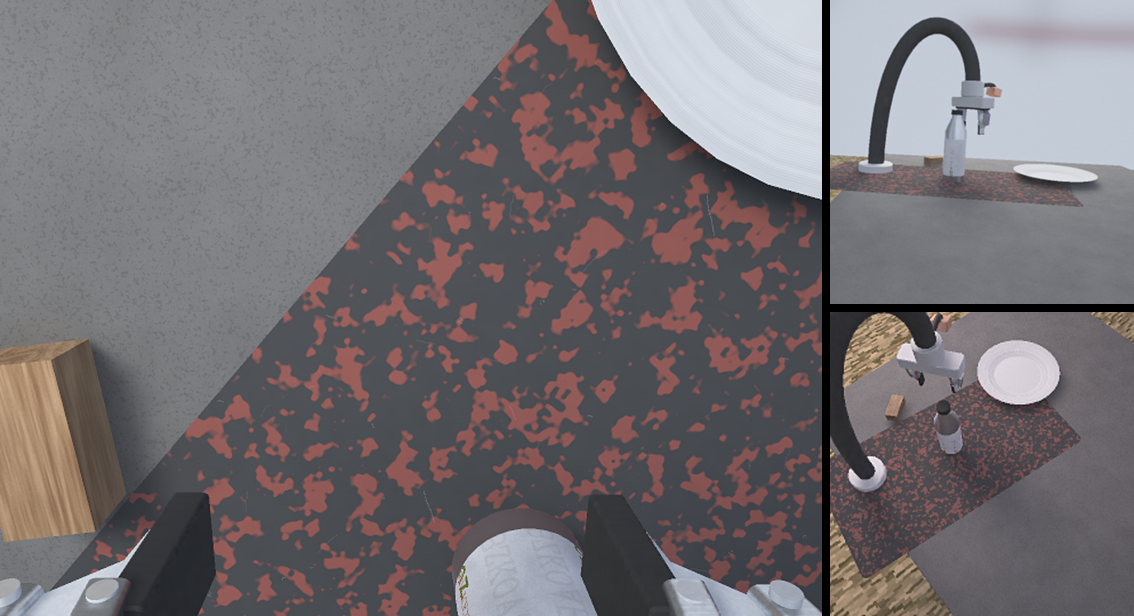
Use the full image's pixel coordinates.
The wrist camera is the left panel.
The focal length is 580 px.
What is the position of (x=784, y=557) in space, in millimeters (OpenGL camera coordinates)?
(168, -112, -262)

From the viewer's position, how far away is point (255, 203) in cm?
21.9

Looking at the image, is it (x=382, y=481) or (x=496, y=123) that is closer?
(x=496, y=123)

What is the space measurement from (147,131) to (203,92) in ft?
0.082

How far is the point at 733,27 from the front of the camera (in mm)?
203

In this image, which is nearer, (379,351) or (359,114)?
(359,114)

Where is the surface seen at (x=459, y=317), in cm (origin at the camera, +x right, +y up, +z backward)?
(1.9, -0.4, -23.1)

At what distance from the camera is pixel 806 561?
263mm

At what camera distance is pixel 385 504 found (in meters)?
0.249

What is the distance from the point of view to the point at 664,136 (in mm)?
218

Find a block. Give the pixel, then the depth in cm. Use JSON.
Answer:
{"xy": [54, 443], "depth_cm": 21.0}

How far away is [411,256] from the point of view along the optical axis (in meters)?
0.225

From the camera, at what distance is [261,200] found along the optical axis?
218 millimetres

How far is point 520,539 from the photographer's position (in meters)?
0.231

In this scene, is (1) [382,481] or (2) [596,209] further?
(1) [382,481]

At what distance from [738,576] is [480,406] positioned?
14.6 cm

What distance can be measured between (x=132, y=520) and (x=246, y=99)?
179 mm

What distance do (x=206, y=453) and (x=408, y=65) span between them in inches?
6.79
